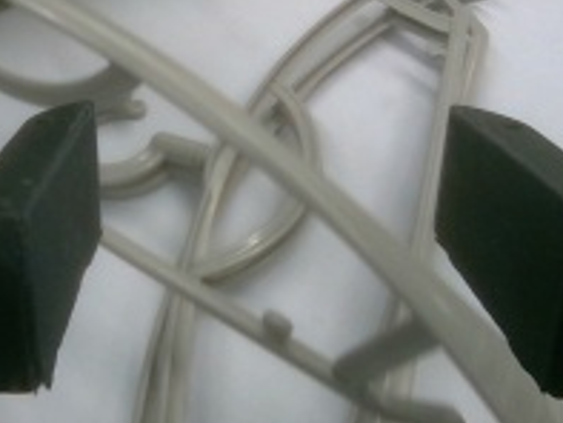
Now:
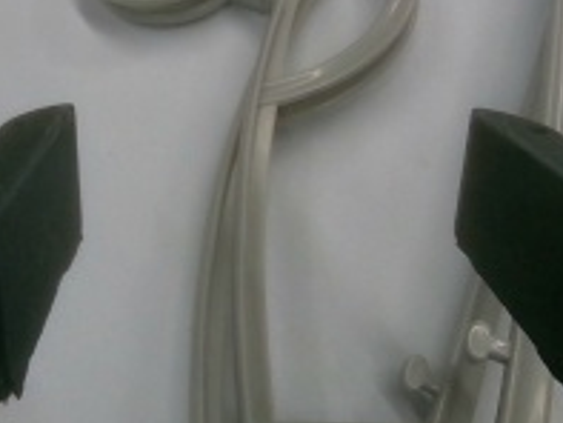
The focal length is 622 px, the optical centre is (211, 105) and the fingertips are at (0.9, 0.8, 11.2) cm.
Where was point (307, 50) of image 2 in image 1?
[232, 221]
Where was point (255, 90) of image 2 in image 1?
[184, 262]
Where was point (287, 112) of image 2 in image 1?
[209, 282]
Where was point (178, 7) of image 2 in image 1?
[128, 184]
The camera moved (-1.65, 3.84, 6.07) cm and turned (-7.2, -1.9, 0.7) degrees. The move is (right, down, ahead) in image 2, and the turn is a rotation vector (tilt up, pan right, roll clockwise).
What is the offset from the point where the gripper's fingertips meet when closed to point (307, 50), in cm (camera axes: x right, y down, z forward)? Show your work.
Match in image 1: (232, 221)
Lens distortion: small
Without the rotation = (232, 221) rotated by (7.2, 1.9, -0.7) degrees = (253, 141)
Shift in y = 141 - 50 = 91 px
Pixels from centre = 141 - 105 = 36 px
Depth = (focal length × move down - pixels from centre × move ahead) / shift = (622 × 3.84 - 36 × 6.07) / 91 = (2388.48 - 218.52) / 91 = 2169.96 / 91 = 23.8 cm
Right of the camera = (x - centre x) × depth / focal length = (307 - 211) × 23.8 / 622 = 3.7 cm
Down from the camera = (y - centre y) × depth / focal length = (50 - 105) × 23.8 / 622 = -2.1 cm
Offset = (right, down, depth) - fingertips = (3.7, -2.1, 23.8) - (0.9, 0.8, 11.2) = (2.8, -2.9, 12.6) cm
Is that point where the fingertips would close? no
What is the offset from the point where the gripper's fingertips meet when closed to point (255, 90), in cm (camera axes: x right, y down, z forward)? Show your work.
Match in image 1: (184, 262)
Lens distortion: small
Without the rotation = (184, 262) rotated by (7.2, 1.9, -0.7) degrees = (206, 181)
Shift in y = 181 - 90 = 91 px
Pixels from centre = 181 - 105 = 76 px
Depth = (focal length × move down - pixels from centre × move ahead) / shift = (622 × 3.84 - 76 × 6.07) / 91 = (2388.48 - 461.32) / 91 = 1927.16 / 91 = 21.2 cm
Right of the camera = (x - centre x) × depth / focal length = (255 - 211) × 21.2 / 622 = 1.5 cm
Down from the camera = (y - centre y) × depth / focal length = (90 - 105) × 21.2 / 622 = -0.5 cm
Offset = (right, down, depth) - fingertips = (1.5, -0.5, 21.2) - (0.9, 0.8, 11.2) = (0.6, -1.3, 10.0) cm
Is that point where the fingertips would close? no
